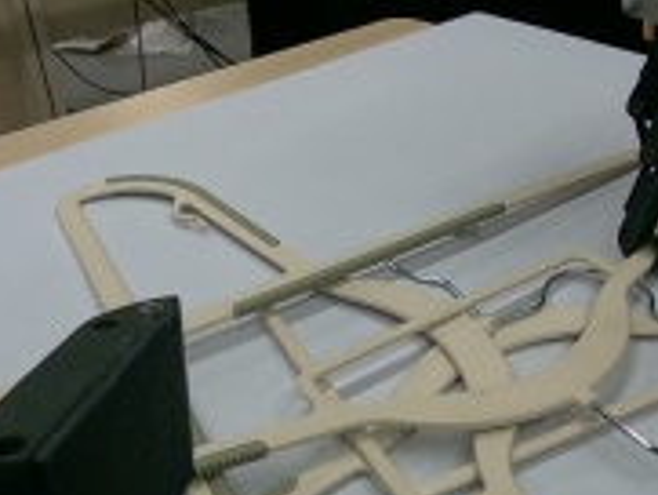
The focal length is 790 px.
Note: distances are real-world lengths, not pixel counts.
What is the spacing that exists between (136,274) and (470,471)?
18.8 centimetres

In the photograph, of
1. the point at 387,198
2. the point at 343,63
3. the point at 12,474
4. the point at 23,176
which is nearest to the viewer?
the point at 12,474

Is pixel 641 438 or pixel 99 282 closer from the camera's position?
pixel 641 438

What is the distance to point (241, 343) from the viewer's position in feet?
1.06

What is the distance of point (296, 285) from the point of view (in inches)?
13.78

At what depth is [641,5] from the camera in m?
0.29

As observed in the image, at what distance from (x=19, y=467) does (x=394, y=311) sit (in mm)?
273

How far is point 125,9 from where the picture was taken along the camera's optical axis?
1779 millimetres

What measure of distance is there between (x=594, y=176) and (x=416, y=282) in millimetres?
138

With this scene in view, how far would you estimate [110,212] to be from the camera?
42.4cm

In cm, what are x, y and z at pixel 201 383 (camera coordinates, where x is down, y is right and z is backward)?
(5.2, -4.8, -30.6)

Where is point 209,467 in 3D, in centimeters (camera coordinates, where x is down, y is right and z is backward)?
(7.3, -3.9, -26.2)

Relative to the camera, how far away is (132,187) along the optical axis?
1.432 feet

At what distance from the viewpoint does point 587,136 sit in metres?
0.48

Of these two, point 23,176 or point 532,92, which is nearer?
point 23,176

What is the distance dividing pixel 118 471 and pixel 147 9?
1.84 m

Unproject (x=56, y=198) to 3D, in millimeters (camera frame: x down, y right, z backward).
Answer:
(-26, -144, -440)

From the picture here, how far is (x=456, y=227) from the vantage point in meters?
0.38

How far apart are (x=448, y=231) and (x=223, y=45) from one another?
173.4 cm

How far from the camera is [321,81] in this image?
571 millimetres

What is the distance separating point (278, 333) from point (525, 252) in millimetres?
127

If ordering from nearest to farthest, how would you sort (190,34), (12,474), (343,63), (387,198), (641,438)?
(12,474) → (641,438) → (387,198) → (343,63) → (190,34)

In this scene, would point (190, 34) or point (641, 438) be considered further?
point (190, 34)
